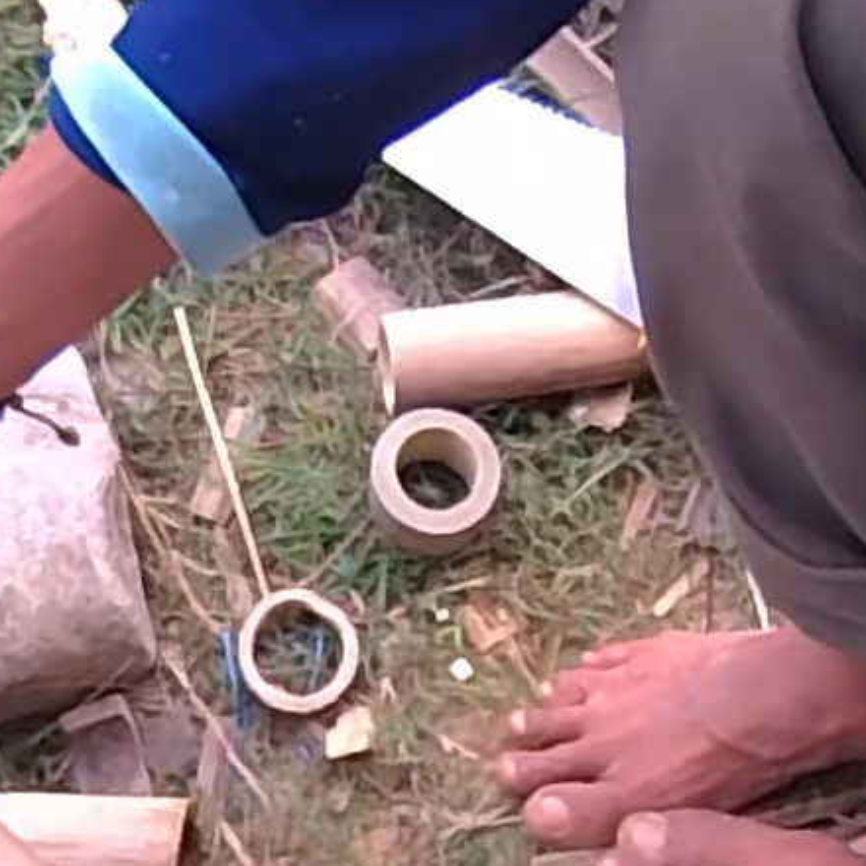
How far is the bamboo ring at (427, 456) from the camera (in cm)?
67.3
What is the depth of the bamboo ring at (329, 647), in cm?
65.2
